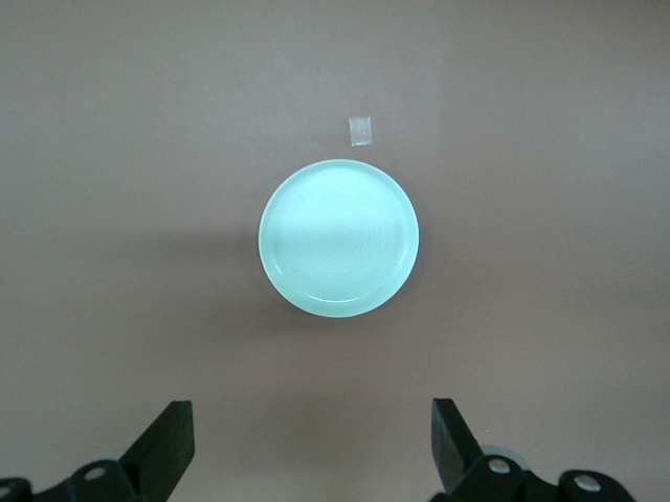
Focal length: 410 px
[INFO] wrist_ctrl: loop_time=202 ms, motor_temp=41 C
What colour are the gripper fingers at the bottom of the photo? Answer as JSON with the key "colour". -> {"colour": "black"}
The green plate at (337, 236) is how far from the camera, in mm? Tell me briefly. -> Somewhere near 484 mm.
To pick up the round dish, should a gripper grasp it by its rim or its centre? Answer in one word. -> Rim
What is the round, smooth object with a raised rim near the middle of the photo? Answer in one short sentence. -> It is a plate.
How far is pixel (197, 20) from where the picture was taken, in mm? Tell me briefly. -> The depth is 424 mm.
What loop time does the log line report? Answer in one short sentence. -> The loop time is 202 ms.
